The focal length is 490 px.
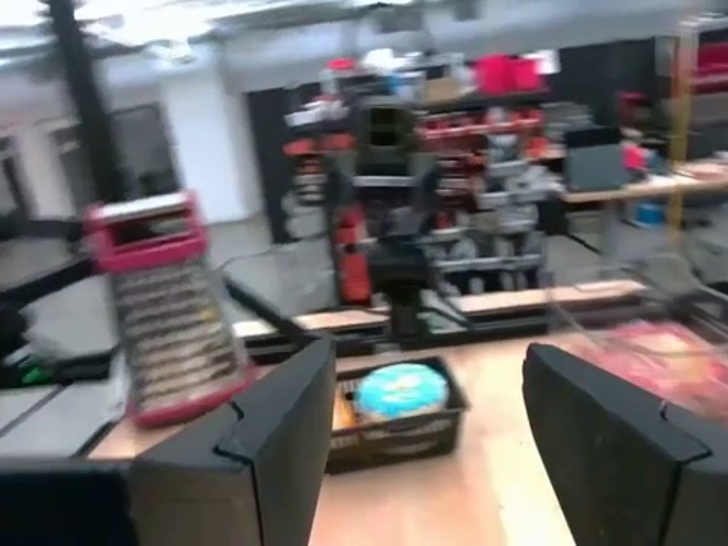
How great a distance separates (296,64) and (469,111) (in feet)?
11.146

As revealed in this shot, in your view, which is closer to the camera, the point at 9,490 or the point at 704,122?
the point at 9,490

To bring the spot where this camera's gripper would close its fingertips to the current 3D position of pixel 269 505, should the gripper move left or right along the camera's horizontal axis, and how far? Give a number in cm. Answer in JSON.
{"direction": "left", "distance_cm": 2.7}

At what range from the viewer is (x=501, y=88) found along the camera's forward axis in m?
2.144

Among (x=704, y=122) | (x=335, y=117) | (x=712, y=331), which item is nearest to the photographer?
(x=712, y=331)

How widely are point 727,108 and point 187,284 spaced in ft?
11.329

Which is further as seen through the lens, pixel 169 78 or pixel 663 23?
pixel 169 78

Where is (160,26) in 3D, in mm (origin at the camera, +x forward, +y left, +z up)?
(4923, 2027, 2453)

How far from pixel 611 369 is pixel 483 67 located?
1994 mm

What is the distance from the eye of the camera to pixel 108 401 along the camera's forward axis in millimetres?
649

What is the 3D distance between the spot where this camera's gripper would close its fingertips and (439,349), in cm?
56.8

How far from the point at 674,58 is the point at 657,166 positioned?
2660 millimetres

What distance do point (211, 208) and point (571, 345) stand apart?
5.252 m

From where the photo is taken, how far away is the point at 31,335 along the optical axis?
76.8 cm

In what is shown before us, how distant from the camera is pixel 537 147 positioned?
219.8 cm

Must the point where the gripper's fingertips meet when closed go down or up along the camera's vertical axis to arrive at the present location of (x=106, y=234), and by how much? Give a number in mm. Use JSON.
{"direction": "up", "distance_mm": 62}

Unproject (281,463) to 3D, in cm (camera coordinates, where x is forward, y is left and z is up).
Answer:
(6.8, 1.1, -2.6)

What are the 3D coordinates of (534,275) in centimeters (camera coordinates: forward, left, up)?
(228.3, -80.6, -1.1)

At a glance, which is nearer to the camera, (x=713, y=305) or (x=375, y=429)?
(x=375, y=429)

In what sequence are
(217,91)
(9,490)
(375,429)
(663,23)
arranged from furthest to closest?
(217,91)
(663,23)
(375,429)
(9,490)

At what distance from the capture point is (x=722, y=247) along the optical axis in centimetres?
318.5

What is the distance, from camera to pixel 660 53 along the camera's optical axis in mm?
4185

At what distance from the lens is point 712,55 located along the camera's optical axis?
3.967 meters

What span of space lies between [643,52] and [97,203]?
194.07 inches

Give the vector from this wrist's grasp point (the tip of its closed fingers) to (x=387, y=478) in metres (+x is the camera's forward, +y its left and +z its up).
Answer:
(0.321, -0.007, -0.162)

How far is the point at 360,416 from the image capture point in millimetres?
459

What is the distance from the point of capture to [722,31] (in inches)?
163.69
